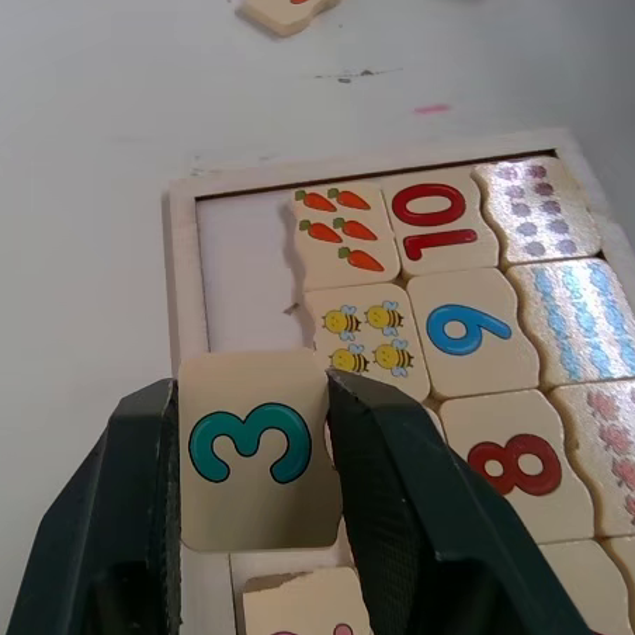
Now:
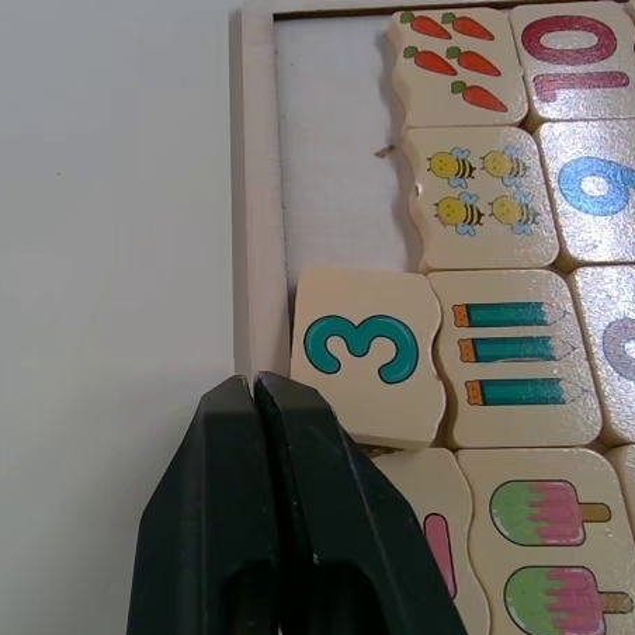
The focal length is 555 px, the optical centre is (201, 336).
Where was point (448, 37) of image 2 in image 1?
[334, 209]
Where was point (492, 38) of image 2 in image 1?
[368, 208]
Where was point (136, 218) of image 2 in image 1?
[93, 386]
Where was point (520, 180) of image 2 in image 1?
[396, 329]
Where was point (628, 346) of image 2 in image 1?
[487, 465]
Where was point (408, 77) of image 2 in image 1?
[302, 248]
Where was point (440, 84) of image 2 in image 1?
[329, 251]
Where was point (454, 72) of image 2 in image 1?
[340, 239]
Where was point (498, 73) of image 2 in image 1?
[374, 238]
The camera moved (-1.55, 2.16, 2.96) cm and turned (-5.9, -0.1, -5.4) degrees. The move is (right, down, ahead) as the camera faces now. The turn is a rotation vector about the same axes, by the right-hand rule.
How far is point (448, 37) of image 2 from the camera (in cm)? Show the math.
Same point in image 1: (334, 209)
Lens distortion: small
Corrected for the turn = (334, 209) rotated by (5.9, 0.1, 5.4) degrees = (353, 161)
Shift in y = 161 - 37 = 124 px
Pixels from centre = 161 - 336 = -175 px
Depth = (focal length * move down - pixels from centre * move ahead) / shift = (555 * 2.16 - (-175) * 2.96) / 124 = (1198.8 - (-518)) / 124 = 1716.8 / 124 = 13.8 cm
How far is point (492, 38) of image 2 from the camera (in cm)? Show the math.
Same point in image 1: (368, 208)
Lens distortion: small
Corrected for the turn = (368, 208) rotated by (5.9, 0.1, 5.4) degrees = (388, 163)
Shift in y = 163 - 38 = 125 px
Pixels from centre = 163 - 336 = -173 px
Depth = (focal length * move down - pixels from centre * move ahead) / shift = (555 * 2.16 - (-173) * 2.96) / 125 = (1198.8 - (-512.08)) / 125 = 1710.88 / 125 = 13.7 cm
